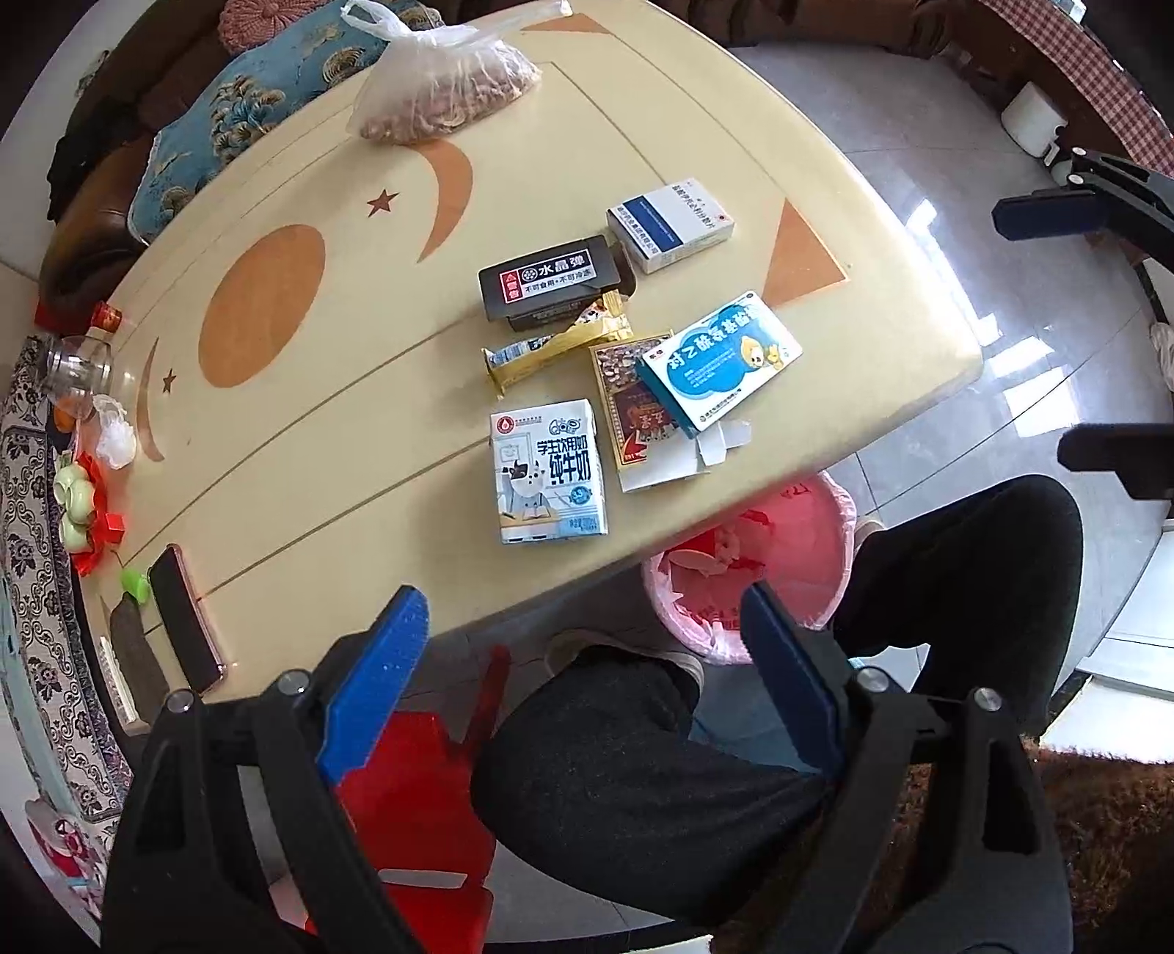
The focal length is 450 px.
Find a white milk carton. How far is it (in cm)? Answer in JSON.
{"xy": [549, 481], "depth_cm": 27.0}
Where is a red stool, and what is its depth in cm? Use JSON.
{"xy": [412, 800], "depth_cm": 48.2}
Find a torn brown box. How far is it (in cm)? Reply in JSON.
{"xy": [635, 412], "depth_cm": 29.3}
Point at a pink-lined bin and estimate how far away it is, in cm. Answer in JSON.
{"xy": [756, 566], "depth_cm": 71.3}
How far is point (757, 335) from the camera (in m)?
0.28
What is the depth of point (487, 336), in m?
0.33
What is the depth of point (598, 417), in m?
0.32
